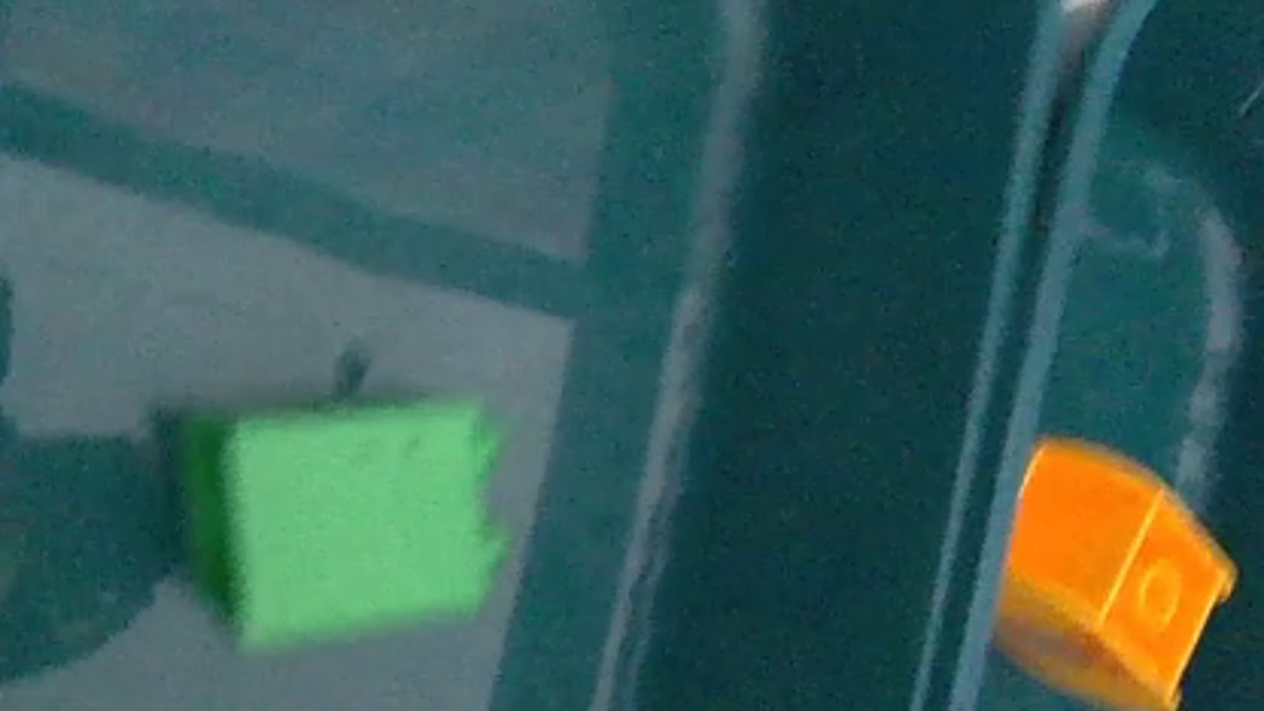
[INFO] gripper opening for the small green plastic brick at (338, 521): 3.2 centimeters.
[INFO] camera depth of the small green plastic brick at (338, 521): 17.0 centimeters.
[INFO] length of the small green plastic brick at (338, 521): 4.7 centimeters.
